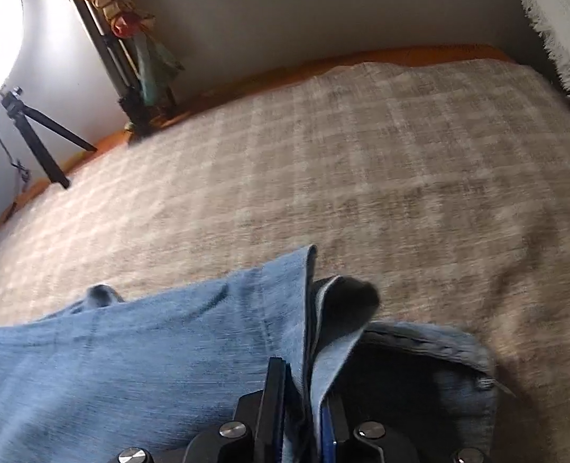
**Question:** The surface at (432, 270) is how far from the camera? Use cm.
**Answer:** 18.3 cm

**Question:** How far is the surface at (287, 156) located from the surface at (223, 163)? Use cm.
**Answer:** 6.6 cm

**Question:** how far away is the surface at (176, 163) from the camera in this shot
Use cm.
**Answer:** 34.4 cm

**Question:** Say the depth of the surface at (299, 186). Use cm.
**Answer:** 26.0 cm

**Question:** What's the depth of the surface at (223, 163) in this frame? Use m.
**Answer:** 0.313 m

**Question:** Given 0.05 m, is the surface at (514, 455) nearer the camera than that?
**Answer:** No

